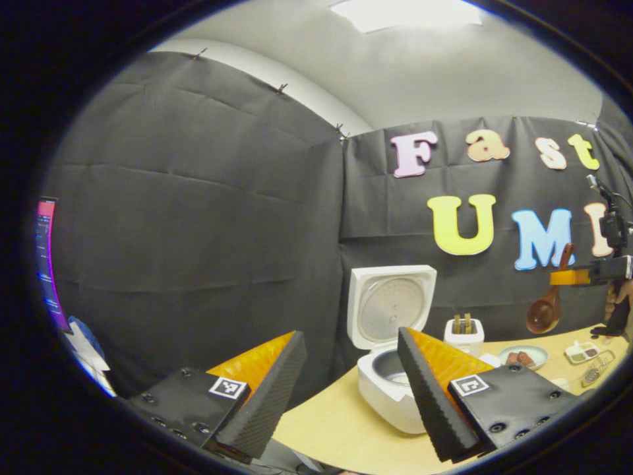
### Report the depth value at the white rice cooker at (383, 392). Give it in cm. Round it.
around 32 centimeters

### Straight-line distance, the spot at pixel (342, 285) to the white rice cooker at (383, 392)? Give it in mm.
around 953 millimeters

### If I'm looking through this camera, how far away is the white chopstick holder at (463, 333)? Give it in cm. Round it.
around 52 centimeters

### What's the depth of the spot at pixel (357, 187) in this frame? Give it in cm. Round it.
around 135 centimeters

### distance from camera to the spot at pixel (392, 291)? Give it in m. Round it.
around 0.50 meters

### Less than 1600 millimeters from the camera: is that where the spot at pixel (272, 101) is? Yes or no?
yes

